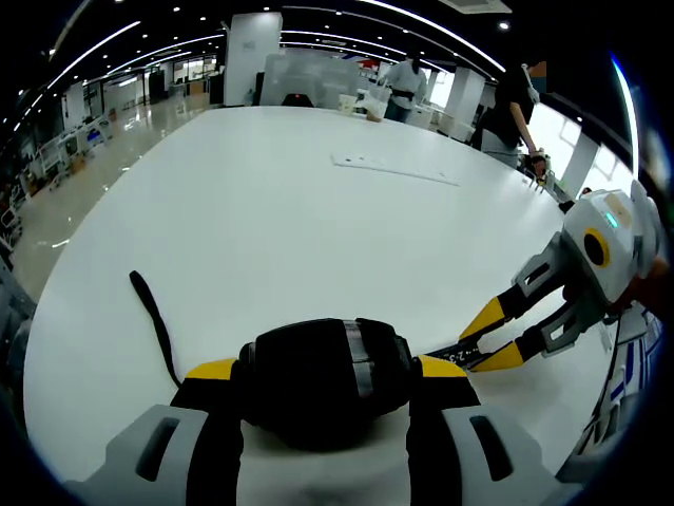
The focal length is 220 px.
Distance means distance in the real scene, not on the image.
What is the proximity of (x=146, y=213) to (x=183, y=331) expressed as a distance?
202 millimetres

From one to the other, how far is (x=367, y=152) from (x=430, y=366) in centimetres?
47.3

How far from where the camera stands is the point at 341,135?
0.54 meters

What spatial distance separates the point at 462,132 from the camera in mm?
4249

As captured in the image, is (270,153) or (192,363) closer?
(192,363)

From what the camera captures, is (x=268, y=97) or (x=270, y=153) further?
(x=268, y=97)

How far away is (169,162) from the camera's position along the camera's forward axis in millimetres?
334

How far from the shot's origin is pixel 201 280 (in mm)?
179

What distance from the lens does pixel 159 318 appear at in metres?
0.14

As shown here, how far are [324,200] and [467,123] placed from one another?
614.5 centimetres

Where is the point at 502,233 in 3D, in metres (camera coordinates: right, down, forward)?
(0.327, -0.039, 0.350)

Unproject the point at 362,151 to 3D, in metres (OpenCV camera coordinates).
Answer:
(0.058, -0.230, 0.467)

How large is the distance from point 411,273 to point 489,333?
4.55 inches

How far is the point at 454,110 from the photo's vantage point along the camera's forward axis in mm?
4260

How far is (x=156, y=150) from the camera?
0.38 metres

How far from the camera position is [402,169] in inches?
17.15

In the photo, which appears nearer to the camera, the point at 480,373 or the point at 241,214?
the point at 480,373

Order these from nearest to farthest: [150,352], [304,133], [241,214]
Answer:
[150,352], [241,214], [304,133]

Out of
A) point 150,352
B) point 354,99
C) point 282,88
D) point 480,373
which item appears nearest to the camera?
point 150,352

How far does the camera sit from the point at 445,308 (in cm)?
20.5

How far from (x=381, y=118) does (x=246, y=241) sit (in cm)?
79.6

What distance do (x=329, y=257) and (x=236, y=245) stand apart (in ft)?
0.32

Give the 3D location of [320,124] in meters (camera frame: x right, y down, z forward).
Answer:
(-0.049, -0.393, 0.599)
